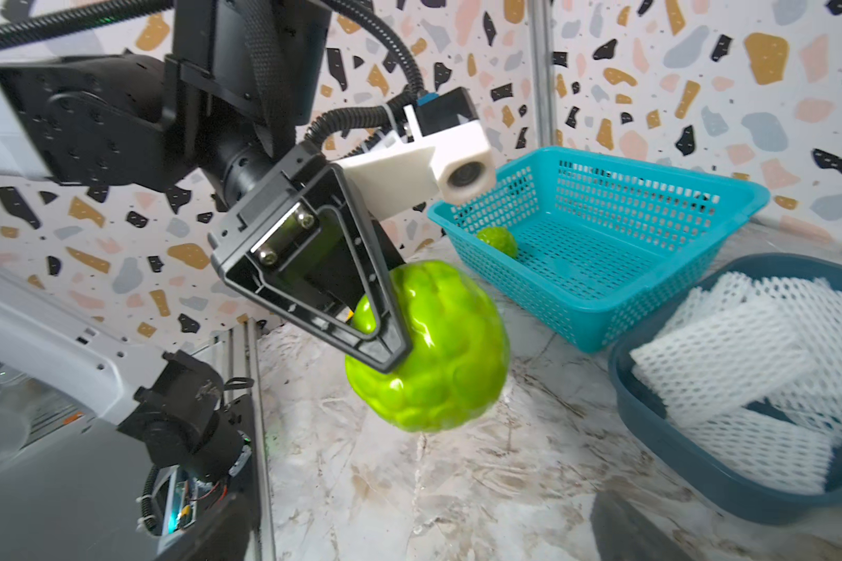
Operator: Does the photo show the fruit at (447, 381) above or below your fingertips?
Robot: above
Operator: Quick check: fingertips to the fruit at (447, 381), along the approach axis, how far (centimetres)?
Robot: 5.2 centimetres
